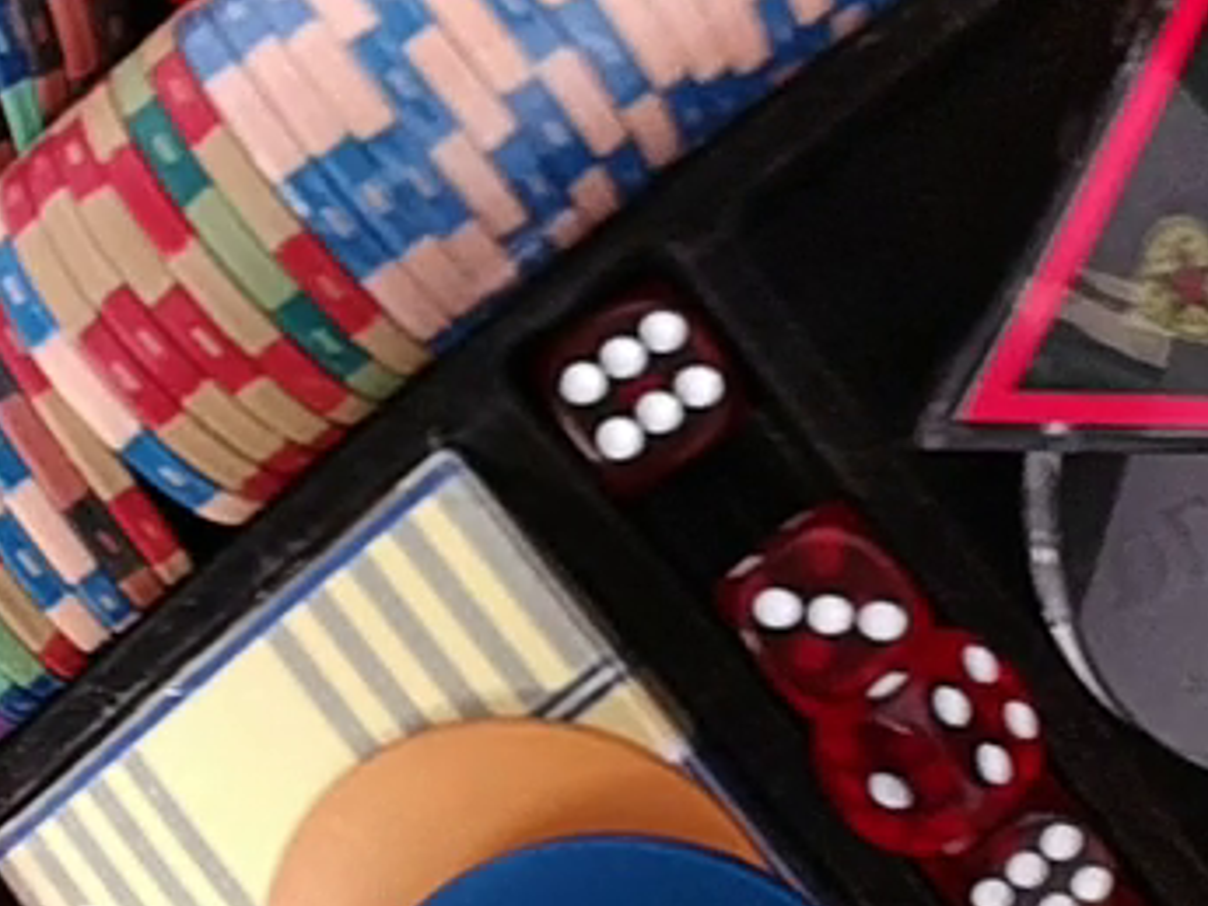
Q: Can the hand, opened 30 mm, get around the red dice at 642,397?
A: Yes.
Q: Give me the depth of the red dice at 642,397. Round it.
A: About 4 in from the camera.
